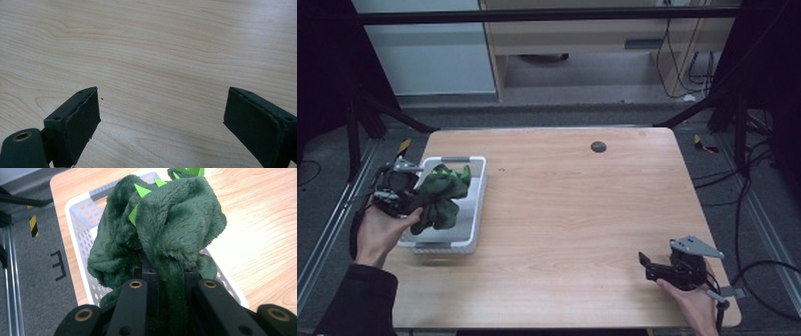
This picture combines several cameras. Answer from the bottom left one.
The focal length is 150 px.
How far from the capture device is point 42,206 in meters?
1.139

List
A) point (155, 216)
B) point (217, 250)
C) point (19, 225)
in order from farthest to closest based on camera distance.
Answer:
point (19, 225)
point (217, 250)
point (155, 216)

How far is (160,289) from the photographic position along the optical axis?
0.083m

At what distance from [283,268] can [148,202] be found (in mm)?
291

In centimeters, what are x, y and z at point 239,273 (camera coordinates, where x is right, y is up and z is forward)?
(15.5, -3.6, 25.7)

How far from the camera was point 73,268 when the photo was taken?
29.3cm

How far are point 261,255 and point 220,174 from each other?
0.195 metres

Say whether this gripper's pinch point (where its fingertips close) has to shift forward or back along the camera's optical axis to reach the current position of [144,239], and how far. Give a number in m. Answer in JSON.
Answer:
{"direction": "back", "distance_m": 0.034}

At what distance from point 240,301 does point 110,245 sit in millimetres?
161

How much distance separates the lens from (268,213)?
290 millimetres

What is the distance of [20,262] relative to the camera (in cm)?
101.5

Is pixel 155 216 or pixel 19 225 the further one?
pixel 19 225

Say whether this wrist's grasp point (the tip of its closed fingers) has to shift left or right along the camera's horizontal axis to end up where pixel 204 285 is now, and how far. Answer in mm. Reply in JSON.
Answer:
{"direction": "right", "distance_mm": 17}

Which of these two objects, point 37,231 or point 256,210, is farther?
point 37,231

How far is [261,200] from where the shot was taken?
0.988ft

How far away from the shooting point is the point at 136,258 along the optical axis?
0.111m

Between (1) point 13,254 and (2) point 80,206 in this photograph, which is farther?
(1) point 13,254

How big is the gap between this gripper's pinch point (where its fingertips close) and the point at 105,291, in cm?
16.0

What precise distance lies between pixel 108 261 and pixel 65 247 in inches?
9.41

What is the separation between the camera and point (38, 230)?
3.559 feet

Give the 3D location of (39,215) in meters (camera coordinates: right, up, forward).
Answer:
(-0.818, 0.277, 1.131)

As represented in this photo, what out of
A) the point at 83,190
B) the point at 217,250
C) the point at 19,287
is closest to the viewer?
the point at 217,250

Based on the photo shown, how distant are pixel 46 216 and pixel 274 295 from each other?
134.2 centimetres

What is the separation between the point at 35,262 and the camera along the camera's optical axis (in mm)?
1004

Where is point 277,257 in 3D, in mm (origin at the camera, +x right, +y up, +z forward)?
(221, -10, 259)

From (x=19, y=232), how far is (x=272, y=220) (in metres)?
1.431

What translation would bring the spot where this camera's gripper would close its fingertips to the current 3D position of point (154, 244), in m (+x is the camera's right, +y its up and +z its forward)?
(-0.006, 0.011, -0.035)
